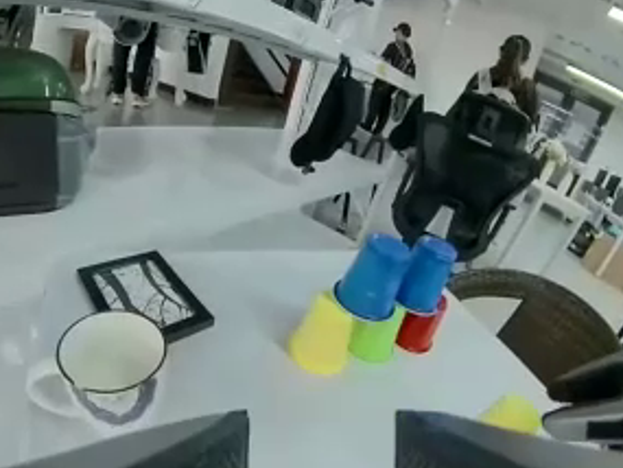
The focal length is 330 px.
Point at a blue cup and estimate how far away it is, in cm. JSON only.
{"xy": [363, 291], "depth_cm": 34.0}
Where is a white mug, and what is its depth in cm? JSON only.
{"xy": [101, 375], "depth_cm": 21.0}
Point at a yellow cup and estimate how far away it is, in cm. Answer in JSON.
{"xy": [320, 340], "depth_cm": 35.1}
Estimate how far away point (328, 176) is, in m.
1.151
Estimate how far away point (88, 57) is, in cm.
267.3
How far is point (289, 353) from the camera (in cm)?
37.6
